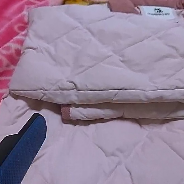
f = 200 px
What's the camera depth reading for the pink coat at column 142, row 62? 25.2 centimetres
How far apart, point to point, are the spot at column 104, row 36 and the pink coat at column 142, row 62? 7.2 centimetres
Please report the distance between the lens and the spot at column 6, row 13. 42.4 centimetres
